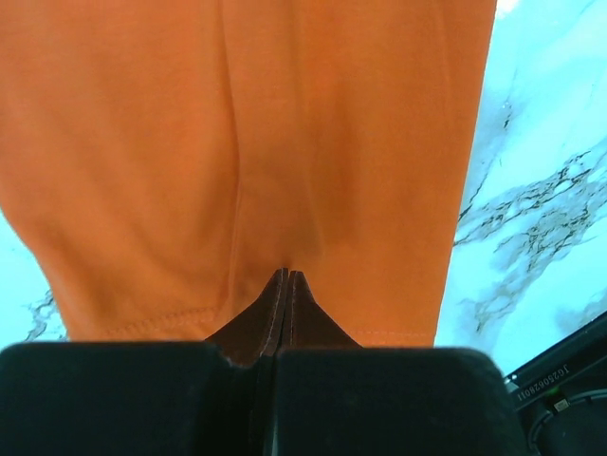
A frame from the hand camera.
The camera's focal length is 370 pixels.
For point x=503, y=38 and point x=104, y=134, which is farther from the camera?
point x=104, y=134
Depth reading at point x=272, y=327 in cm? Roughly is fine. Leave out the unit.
9
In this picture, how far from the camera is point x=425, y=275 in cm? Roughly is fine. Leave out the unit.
17
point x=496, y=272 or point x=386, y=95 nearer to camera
point x=386, y=95
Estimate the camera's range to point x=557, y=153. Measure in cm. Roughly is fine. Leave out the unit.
15
